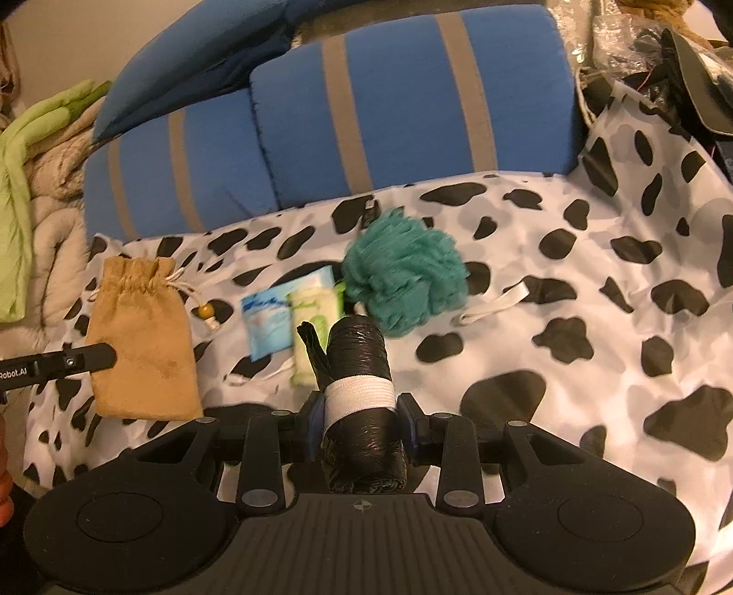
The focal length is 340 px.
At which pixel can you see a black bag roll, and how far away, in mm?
(360, 366), 136 mm

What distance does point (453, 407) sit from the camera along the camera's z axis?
278mm

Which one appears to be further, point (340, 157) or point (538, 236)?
point (340, 157)

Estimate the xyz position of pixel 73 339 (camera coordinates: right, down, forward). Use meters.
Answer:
(-0.663, 0.049, 0.585)

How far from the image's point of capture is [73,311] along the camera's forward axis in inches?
25.23

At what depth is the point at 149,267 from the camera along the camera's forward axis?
233 mm

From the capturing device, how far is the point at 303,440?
0.09m

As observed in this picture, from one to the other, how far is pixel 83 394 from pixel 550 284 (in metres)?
0.73

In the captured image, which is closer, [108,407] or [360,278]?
[108,407]

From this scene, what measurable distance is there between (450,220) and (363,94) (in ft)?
0.88

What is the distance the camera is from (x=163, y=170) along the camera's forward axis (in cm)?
62.8

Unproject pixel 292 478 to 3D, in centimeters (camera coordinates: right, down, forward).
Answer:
(-6.2, 14.2, 27.9)

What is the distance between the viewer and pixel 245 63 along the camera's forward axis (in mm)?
516

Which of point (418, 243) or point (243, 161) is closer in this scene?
point (418, 243)

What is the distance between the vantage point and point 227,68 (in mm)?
525

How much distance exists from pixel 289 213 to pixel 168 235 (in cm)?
33.3

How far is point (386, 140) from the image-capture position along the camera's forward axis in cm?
52.5

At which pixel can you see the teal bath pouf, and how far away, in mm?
(406,279), 317 mm

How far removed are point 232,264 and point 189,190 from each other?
25.3 centimetres
